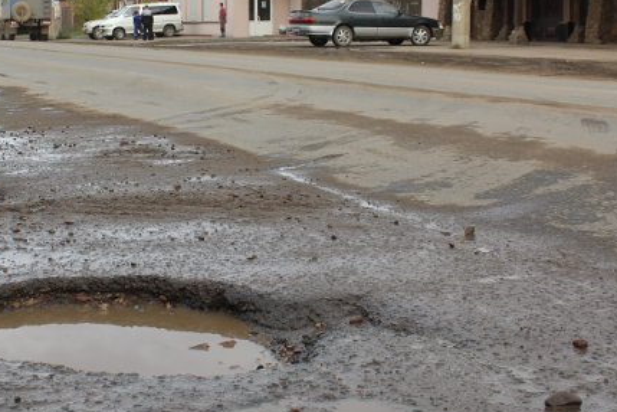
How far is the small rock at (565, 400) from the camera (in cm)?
298.8
